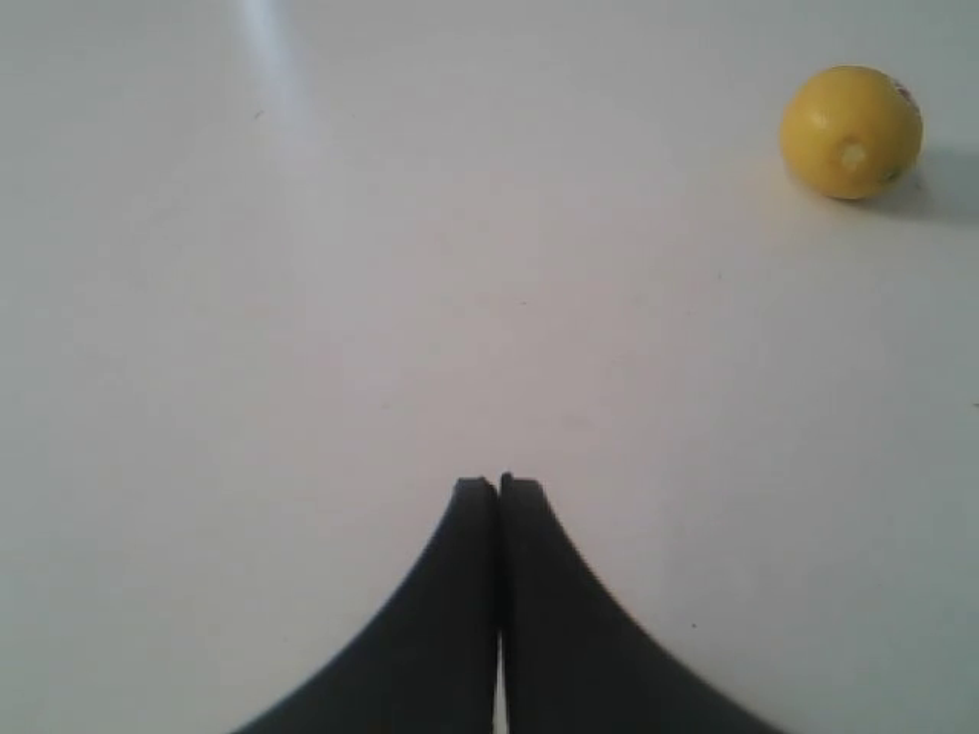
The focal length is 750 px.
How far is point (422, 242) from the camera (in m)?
0.366
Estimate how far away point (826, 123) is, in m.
0.341
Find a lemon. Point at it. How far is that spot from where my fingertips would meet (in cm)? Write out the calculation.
Where the fingertips would meet: at (498, 533), depth ≈ 12.0 cm
Lemon: at (852, 129), depth ≈ 33.5 cm
Ahead = object depth - fingertip depth = 33.5 - 12.0 = 21.5 cm
Right of the fingertips ≈ 15.9 cm
Down from the fingertips ≈ -12.2 cm
Straight-line distance = sqrt(ahead^2 + right^2 + down^2) = sqrt(21.5^2 + 15.9^2 + (-12.2)^2) = 29.4 cm
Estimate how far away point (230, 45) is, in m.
0.534
